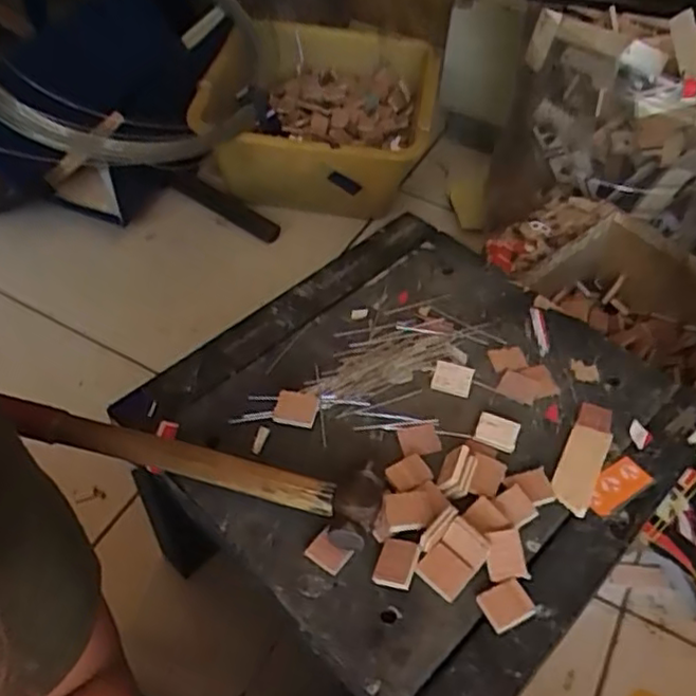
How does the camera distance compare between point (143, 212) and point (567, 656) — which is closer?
point (567, 656)

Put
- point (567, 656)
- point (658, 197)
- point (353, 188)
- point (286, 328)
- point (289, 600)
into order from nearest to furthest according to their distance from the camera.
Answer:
point (289, 600) < point (286, 328) < point (567, 656) < point (658, 197) < point (353, 188)

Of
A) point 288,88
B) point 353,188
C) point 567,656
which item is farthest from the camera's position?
point 288,88

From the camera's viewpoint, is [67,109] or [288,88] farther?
[288,88]

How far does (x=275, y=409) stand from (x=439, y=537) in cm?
12.4

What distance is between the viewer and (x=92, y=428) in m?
0.400

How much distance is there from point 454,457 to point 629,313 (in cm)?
33.1

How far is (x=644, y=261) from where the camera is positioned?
2.053 ft

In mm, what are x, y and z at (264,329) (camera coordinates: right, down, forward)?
(-55, -12, 465)

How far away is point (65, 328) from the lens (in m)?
0.725

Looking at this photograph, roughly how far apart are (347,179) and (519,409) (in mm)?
429

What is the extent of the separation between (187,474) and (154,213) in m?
0.510

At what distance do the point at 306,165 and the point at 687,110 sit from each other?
0.384 meters

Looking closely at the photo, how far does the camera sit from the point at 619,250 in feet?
2.091

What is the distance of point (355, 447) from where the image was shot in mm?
413

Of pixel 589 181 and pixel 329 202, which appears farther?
pixel 329 202

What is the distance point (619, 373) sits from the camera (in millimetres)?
463

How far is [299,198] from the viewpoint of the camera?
848 millimetres

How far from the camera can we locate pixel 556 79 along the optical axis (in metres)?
0.599

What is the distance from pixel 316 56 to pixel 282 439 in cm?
67.4

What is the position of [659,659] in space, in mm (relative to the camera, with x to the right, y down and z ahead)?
(243, 243, 543)

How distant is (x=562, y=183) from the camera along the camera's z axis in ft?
2.201

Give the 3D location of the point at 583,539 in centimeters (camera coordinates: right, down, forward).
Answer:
(12.8, 10.5, 38.0)
